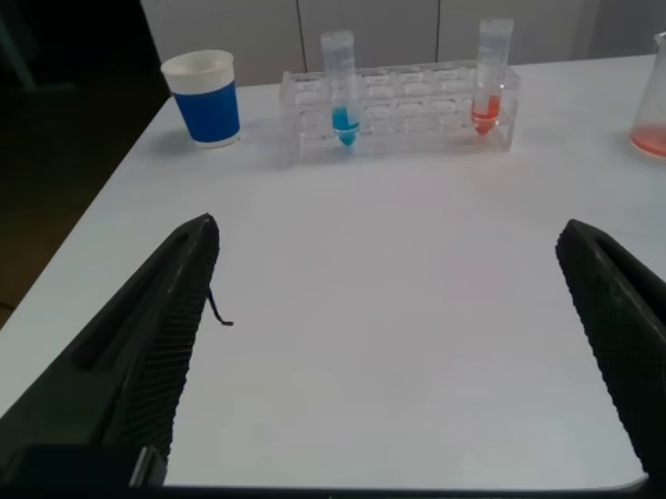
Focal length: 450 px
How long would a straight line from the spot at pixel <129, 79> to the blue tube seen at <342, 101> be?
About 310.1 cm apart.
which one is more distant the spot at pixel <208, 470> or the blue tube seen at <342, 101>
The blue tube seen at <342, 101> is the more distant one.
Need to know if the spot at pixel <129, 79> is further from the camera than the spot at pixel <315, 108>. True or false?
true
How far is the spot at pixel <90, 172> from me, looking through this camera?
Looks like 212.6 cm.
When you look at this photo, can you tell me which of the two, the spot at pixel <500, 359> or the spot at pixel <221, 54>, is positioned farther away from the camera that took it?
That would be the spot at pixel <221, 54>.
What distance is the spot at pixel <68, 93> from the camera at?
I'd estimate 297.2 cm.
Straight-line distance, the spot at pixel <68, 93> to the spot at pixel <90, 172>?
Just about 123.1 cm.
